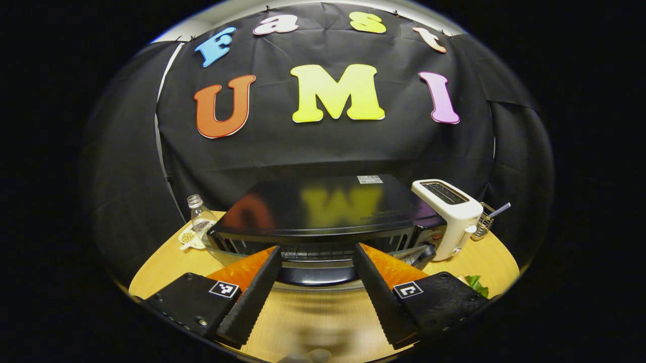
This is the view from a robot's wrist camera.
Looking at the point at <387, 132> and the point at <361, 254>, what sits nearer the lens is the point at <361, 254>.
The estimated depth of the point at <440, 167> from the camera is 56 centimetres.
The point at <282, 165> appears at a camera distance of 57 centimetres.
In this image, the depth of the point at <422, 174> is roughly 57 centimetres.
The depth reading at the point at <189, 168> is 55 centimetres.
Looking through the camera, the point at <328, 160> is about 56 centimetres away.
